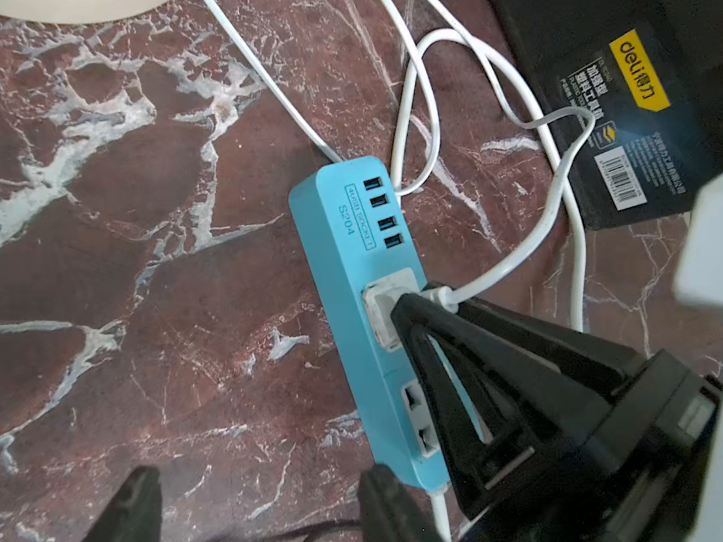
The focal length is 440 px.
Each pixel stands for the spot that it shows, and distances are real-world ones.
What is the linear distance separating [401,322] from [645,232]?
13.91 inches

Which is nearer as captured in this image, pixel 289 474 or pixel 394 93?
pixel 289 474

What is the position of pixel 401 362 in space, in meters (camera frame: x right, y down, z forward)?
(0.017, 0.043, 0.236)

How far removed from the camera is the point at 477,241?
33.3cm

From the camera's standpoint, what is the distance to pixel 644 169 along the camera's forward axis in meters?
0.362

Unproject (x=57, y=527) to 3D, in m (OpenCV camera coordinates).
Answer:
(-0.120, 0.096, 0.158)

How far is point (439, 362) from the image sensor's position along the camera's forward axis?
0.668 feet

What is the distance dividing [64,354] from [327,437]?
0.444 ft

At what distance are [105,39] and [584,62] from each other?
0.336 meters

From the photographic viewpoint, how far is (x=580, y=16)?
35.2cm

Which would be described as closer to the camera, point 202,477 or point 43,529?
point 43,529

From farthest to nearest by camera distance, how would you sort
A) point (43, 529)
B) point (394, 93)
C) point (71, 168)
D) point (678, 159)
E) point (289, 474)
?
point (678, 159) > point (394, 93) > point (289, 474) > point (71, 168) > point (43, 529)

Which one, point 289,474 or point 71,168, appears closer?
point 71,168

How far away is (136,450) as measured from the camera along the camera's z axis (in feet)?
0.589

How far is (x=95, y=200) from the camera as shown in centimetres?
18.2

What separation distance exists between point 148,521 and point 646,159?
38.2cm

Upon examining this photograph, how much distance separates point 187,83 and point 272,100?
52 mm

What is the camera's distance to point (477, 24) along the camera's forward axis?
386 millimetres

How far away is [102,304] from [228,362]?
0.066 m

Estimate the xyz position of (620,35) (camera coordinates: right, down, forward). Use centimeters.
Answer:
(17.2, -15.4, 34.1)

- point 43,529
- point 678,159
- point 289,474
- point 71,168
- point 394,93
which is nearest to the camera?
point 43,529

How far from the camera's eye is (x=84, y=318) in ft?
0.568

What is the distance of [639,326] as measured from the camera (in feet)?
1.410
